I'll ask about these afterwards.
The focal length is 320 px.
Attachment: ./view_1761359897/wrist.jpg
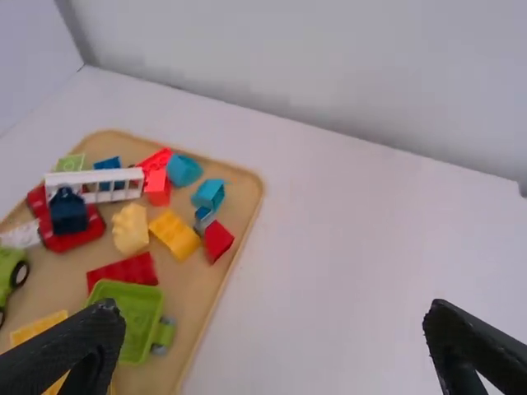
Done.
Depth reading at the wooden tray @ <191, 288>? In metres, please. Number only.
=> 0.341
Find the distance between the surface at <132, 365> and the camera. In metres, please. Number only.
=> 0.296
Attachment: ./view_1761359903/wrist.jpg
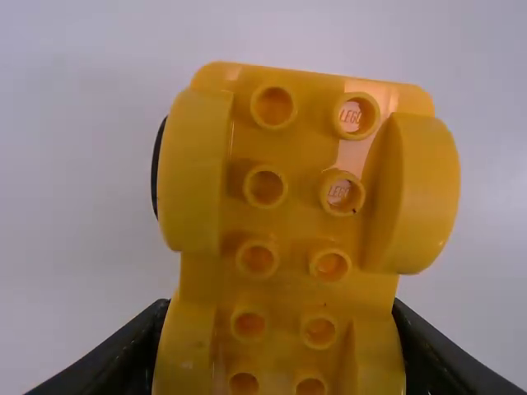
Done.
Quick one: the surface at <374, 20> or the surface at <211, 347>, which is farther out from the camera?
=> surface at <374, 20>
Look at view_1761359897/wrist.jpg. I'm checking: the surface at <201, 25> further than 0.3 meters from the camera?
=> Yes.
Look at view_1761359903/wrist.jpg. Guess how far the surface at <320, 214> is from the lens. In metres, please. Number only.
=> 0.071
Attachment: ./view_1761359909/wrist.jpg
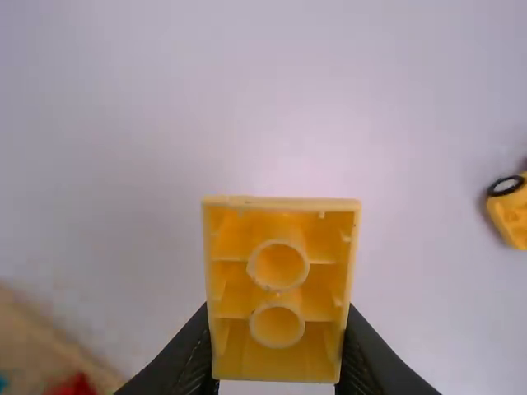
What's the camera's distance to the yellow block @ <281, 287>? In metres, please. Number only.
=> 0.071
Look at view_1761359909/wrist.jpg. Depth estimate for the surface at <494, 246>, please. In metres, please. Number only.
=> 0.286
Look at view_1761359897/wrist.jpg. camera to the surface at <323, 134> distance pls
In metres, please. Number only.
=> 0.485
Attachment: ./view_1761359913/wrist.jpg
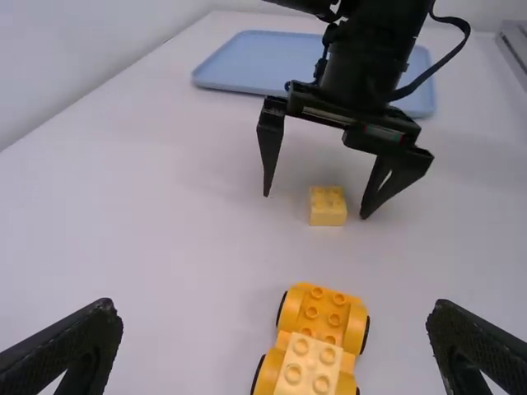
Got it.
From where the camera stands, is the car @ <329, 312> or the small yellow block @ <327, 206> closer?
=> car
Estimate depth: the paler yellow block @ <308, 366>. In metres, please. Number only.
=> 0.180
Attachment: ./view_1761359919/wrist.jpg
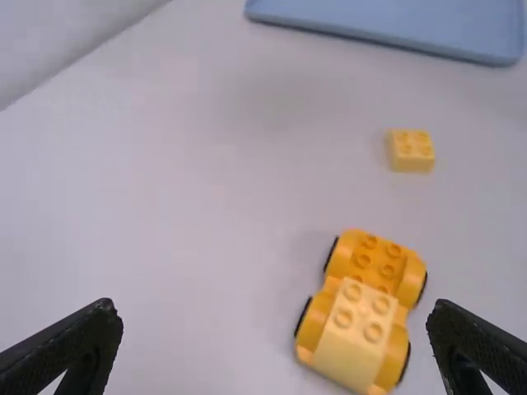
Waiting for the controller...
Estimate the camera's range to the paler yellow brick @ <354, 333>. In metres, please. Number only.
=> 0.164
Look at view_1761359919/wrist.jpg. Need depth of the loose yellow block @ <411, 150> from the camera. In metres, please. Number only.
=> 0.274
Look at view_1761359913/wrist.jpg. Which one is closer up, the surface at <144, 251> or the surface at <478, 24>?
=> surface at <144, 251>
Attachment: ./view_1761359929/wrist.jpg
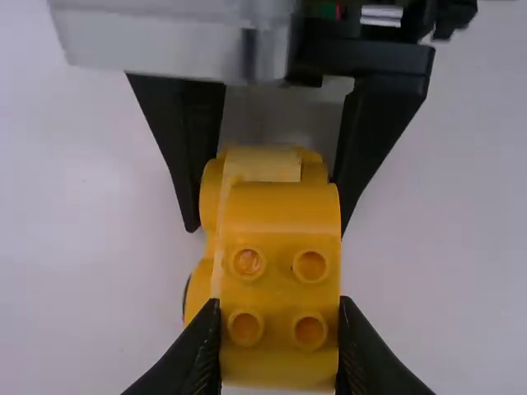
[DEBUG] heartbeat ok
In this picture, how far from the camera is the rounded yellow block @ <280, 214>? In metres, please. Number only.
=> 0.086
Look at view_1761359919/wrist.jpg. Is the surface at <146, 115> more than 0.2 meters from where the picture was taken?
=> Yes.
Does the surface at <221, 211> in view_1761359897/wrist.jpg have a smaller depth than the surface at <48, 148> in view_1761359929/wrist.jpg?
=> No.
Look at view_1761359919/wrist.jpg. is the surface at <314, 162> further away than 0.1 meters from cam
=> Yes.
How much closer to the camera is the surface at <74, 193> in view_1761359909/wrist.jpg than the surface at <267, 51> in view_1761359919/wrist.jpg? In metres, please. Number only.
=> 0.177
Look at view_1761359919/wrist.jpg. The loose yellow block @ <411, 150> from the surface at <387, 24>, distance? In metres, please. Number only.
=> 0.265
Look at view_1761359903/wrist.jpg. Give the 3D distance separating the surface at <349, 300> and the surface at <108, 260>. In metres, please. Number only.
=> 0.134
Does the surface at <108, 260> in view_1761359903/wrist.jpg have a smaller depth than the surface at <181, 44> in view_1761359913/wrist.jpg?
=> Yes.
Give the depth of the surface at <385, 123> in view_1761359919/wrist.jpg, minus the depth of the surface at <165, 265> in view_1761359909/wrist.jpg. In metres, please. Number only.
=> 0.075
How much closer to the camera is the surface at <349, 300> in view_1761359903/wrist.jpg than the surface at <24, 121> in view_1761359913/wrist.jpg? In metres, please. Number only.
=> 0.359
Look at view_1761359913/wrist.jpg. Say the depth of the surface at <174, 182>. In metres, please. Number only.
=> 0.349
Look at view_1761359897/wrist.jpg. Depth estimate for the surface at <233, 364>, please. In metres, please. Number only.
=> 0.302
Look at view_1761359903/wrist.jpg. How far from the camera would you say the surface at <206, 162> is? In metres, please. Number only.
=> 0.061
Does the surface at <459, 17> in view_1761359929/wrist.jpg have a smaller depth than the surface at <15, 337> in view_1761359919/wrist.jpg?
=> Yes.
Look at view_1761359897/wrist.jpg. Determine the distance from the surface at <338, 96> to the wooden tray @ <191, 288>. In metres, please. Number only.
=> 0.330
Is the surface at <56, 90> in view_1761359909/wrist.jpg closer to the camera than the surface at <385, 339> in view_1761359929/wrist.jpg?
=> No.
